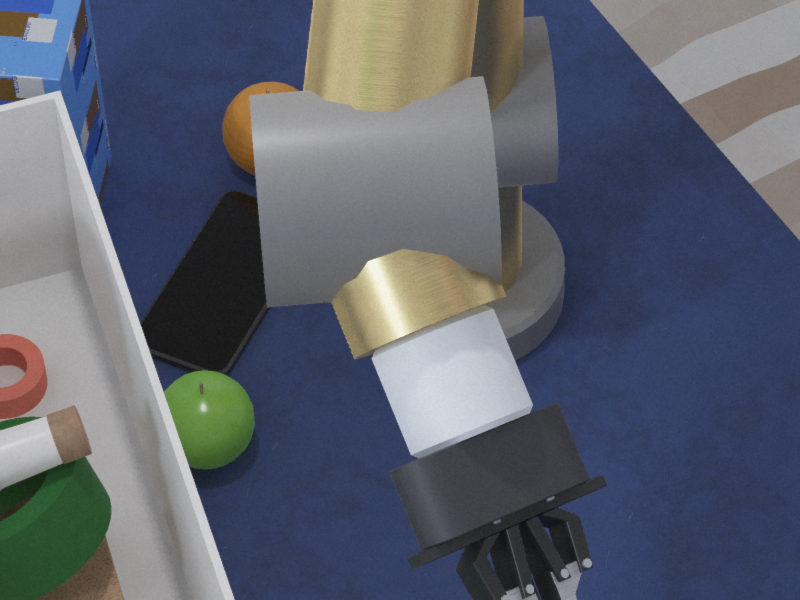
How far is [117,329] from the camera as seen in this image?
1987 millimetres

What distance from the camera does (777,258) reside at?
6.969 ft

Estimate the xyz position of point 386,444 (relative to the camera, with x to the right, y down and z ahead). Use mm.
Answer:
(-9, 91, 2039)

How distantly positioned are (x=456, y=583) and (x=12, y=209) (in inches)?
14.80

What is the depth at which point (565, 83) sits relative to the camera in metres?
2.22

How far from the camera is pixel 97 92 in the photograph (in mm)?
2124

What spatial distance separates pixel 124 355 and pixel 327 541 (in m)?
0.17

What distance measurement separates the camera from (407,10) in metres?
1.51

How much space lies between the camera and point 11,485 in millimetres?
1932

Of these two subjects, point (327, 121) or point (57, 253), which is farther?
point (57, 253)

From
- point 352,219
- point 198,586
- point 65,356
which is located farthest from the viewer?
point 65,356

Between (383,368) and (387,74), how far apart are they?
0.454ft

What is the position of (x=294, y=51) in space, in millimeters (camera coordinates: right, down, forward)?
(-73, -173, 2249)

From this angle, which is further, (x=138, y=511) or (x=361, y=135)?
(x=138, y=511)

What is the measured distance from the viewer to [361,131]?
4.919 feet

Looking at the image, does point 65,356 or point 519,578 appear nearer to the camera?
point 519,578

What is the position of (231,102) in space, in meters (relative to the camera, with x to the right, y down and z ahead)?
(-0.113, -0.132, 2.159)

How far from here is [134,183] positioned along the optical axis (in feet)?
7.14

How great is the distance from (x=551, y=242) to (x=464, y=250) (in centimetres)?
59.2

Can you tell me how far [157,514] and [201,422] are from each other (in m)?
0.07

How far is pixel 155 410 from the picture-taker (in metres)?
1.88

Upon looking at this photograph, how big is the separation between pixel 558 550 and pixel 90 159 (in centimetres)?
66.9

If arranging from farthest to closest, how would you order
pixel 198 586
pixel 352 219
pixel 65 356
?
pixel 65 356 → pixel 198 586 → pixel 352 219
